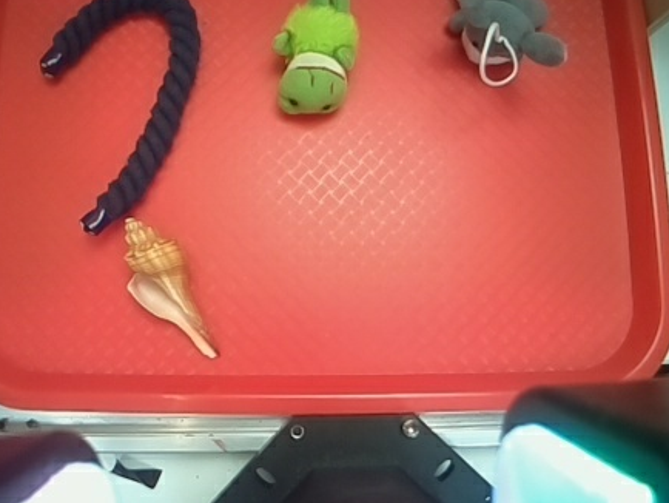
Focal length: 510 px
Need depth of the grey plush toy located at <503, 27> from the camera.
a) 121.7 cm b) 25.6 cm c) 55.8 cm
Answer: b
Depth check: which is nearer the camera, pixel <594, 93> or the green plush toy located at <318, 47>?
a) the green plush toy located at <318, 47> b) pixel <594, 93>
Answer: a
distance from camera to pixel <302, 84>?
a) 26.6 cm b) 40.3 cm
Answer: a
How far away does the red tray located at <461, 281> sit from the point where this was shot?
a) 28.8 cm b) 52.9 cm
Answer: a
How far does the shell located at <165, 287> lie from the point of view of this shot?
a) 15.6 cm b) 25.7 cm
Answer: b
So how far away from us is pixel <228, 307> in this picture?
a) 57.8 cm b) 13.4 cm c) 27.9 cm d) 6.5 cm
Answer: c
